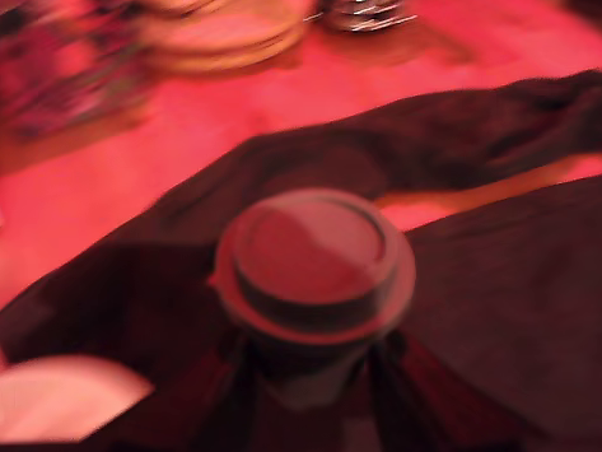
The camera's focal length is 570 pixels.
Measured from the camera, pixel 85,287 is 27.2 cm away.
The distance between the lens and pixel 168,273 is 27.7 cm.
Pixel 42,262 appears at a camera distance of 31.2 cm.
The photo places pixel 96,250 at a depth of 28.4 cm.
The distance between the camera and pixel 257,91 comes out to 43.2 cm.
